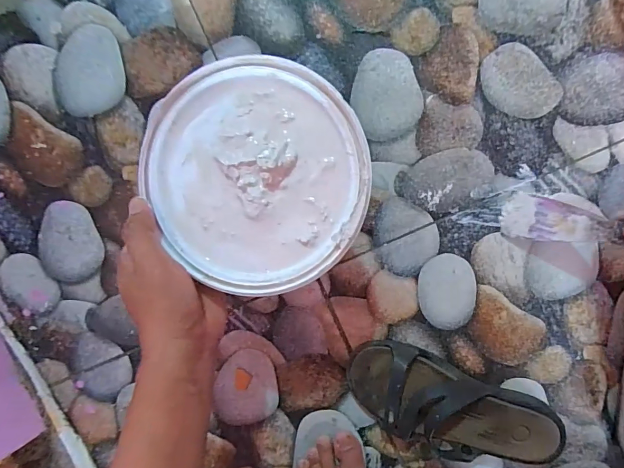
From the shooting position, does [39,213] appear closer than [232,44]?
No

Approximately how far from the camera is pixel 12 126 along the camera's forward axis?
1.652 feet

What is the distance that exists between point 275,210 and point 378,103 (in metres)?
0.202

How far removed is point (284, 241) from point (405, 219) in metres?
0.180

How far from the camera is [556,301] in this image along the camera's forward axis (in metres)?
0.428

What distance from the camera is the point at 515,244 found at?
0.431 meters

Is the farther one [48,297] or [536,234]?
[48,297]

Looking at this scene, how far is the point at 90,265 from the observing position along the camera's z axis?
50.1cm

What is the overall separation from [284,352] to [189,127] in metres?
0.268

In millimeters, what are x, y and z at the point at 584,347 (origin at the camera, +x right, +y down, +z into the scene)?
(313, 130, 427)

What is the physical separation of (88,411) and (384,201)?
1.470 feet

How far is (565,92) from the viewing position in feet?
1.376

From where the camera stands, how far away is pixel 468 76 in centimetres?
43.2

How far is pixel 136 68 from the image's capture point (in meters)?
0.479

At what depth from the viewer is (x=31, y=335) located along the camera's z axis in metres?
0.519

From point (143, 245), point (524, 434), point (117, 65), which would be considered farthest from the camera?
point (117, 65)

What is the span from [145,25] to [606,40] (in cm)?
49.4

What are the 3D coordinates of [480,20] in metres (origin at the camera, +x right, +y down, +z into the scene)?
(0.179, -0.225, 0.428)

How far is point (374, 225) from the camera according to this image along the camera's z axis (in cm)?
45.1

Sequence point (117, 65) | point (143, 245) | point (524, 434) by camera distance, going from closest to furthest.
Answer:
point (143, 245) → point (524, 434) → point (117, 65)

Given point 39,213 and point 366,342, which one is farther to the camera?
point 39,213

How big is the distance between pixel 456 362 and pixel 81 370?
45.2cm

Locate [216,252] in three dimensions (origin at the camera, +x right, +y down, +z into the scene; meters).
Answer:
(-0.075, 0.016, 0.328)
